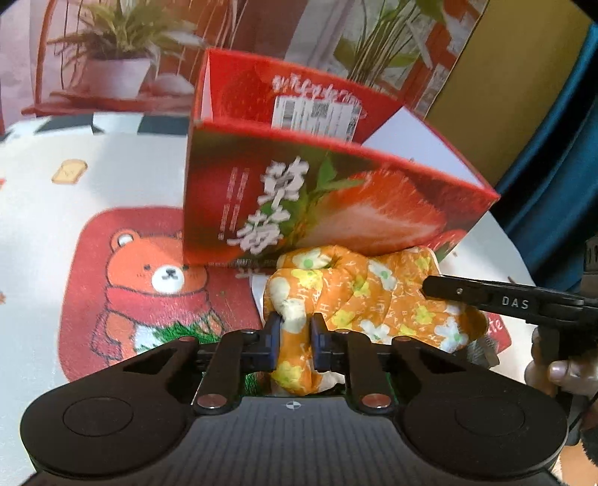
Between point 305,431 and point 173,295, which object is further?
point 173,295

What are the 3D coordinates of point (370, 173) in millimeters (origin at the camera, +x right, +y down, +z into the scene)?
(52, -52, 183)

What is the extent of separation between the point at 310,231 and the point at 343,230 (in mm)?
29

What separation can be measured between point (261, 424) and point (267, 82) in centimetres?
36.4

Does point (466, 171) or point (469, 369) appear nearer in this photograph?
point (469, 369)

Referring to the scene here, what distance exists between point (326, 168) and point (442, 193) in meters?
0.12

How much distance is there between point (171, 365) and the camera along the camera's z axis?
0.233 feet

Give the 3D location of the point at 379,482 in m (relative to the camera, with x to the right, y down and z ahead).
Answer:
(0.015, 0.041, 0.034)

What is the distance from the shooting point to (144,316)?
0.18 m

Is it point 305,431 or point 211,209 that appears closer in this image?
point 305,431

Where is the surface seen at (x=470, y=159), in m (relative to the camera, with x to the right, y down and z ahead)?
(0.485, -0.248, 0.635)

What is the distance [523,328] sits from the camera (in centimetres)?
32.3

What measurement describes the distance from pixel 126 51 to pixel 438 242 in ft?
1.98

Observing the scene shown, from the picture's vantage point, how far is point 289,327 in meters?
0.13

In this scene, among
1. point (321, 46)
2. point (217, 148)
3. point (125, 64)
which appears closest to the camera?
point (217, 148)

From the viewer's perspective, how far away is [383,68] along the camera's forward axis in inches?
19.70

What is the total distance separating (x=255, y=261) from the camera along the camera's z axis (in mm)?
233

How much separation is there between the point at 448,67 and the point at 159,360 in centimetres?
76.8

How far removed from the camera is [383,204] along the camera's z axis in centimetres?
21.2

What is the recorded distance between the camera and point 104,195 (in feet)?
0.77

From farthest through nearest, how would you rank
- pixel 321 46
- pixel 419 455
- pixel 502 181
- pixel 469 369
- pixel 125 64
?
1. pixel 502 181
2. pixel 321 46
3. pixel 125 64
4. pixel 469 369
5. pixel 419 455

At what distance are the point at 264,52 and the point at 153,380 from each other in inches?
22.34

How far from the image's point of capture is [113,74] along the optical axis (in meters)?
0.37
